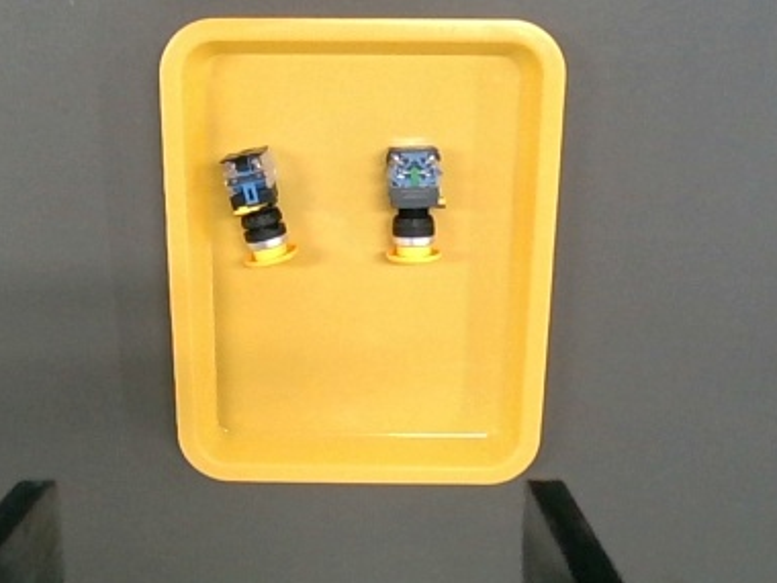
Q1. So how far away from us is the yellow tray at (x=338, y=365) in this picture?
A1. About 59.1 cm from the camera.

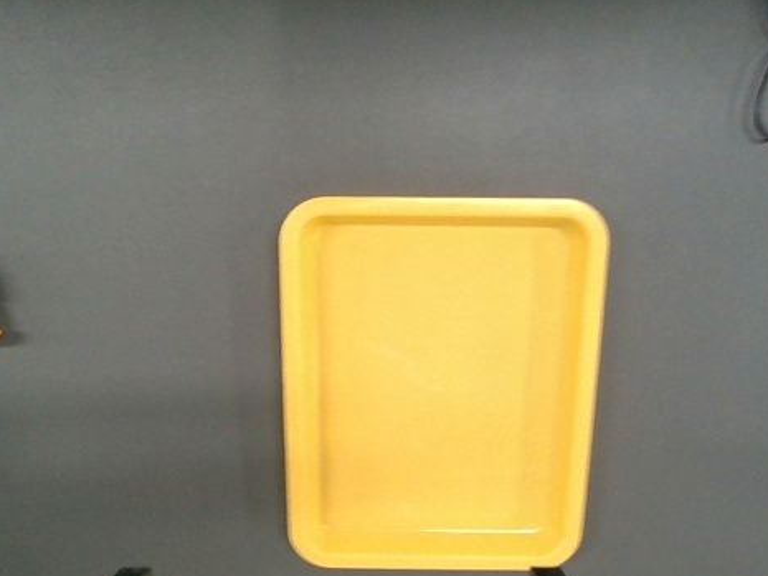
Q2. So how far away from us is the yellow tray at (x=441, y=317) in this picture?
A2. About 55.5 cm from the camera.

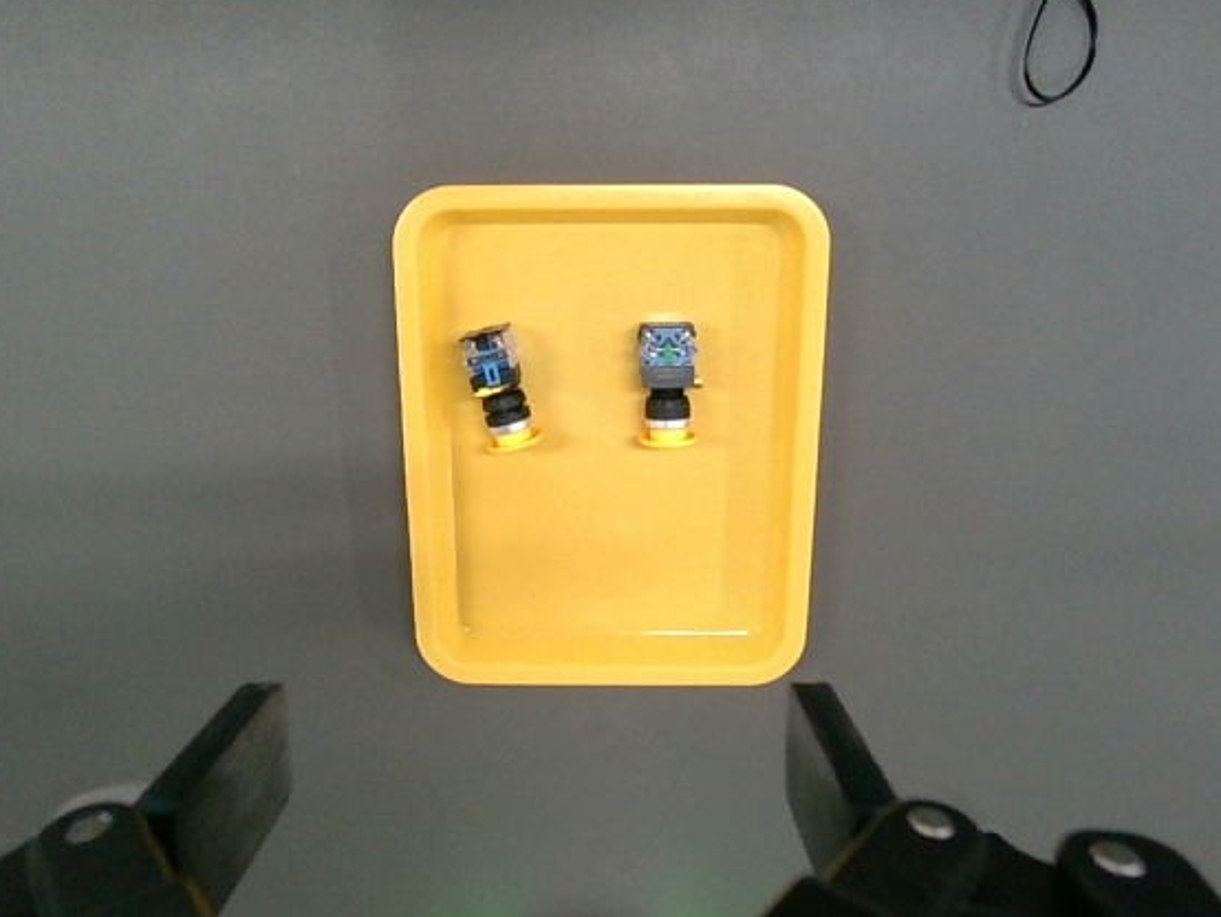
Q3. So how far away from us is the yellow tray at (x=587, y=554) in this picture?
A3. About 59.0 cm from the camera.

